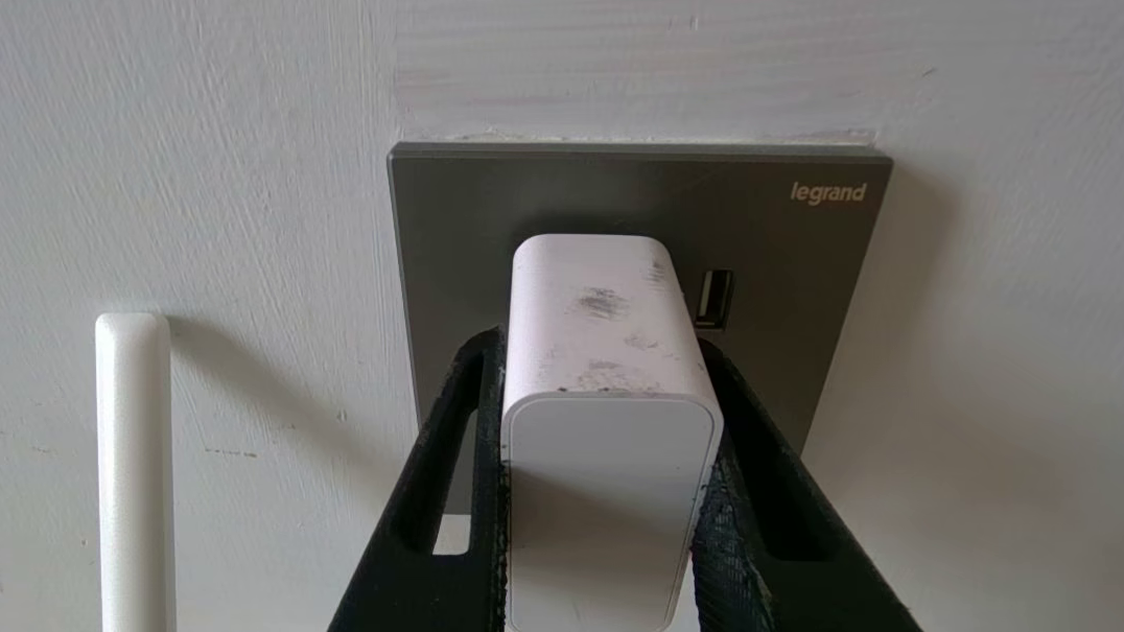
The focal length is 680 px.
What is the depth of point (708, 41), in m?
0.11
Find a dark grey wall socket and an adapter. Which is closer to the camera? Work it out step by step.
Dark grey wall socket: at (636, 201), depth ≈ 12.2 cm
Adapter: at (609, 415), depth ≈ 9.4 cm
Depths: 9.4 < 12.2
Closer: adapter
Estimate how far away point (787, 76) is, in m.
0.12
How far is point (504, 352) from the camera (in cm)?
12.0
